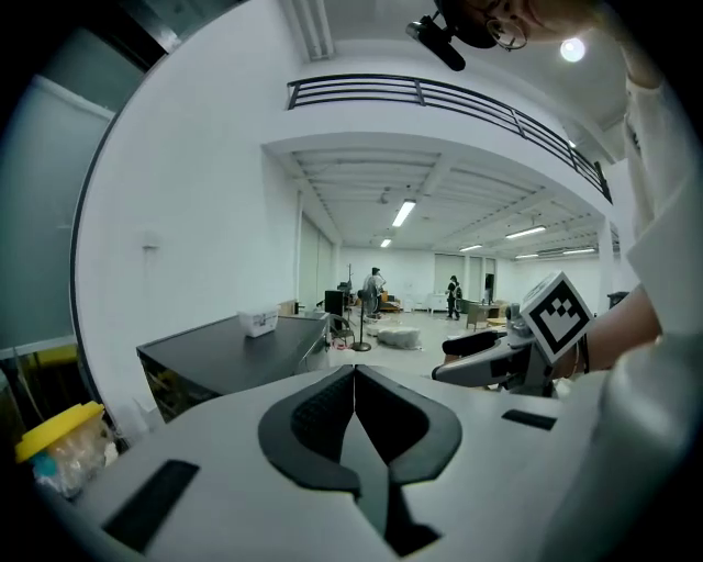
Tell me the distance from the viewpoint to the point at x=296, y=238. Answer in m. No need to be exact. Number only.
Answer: 2.5
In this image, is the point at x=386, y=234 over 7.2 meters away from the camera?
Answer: no
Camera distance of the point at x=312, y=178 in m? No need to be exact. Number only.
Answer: 2.4
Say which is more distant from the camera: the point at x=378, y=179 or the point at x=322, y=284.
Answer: point at x=322, y=284
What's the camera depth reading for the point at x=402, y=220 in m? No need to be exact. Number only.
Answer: 3.2
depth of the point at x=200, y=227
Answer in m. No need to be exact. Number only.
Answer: 0.8
